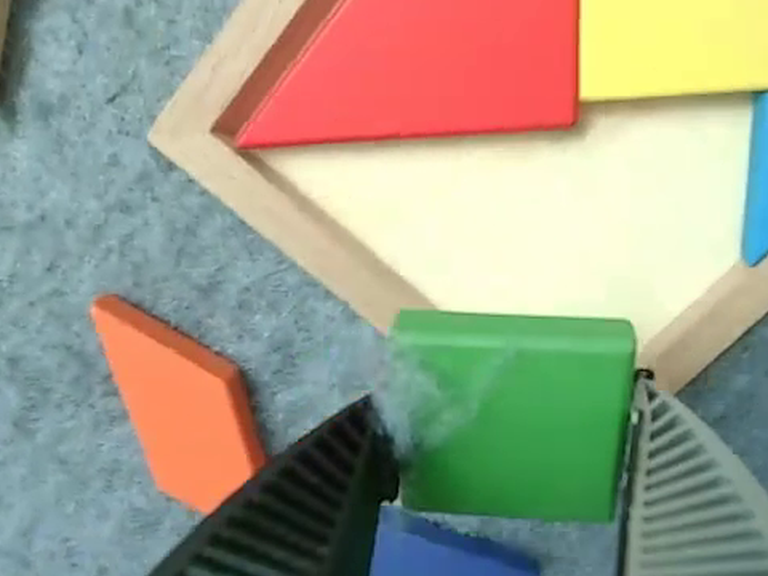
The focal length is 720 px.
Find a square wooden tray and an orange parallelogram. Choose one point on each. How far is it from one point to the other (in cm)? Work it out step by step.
Square wooden tray: at (284, 229), depth ≈ 15.1 cm
Orange parallelogram: at (181, 399), depth ≈ 16.5 cm
Gap across the image ≈ 4.6 cm
Depth gap = 16.5 - 15.1 = 1.4 cm
Distance = √(gap across the image² + depth gap²) = √(4.6² + 1.4²) = 4.8 cm
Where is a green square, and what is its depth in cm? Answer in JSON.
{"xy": [516, 432], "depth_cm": 12.4}
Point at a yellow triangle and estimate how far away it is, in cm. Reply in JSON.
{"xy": [732, 5], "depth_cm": 13.1}
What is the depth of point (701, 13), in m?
0.132
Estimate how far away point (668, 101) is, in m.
0.143
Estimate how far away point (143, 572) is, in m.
0.193
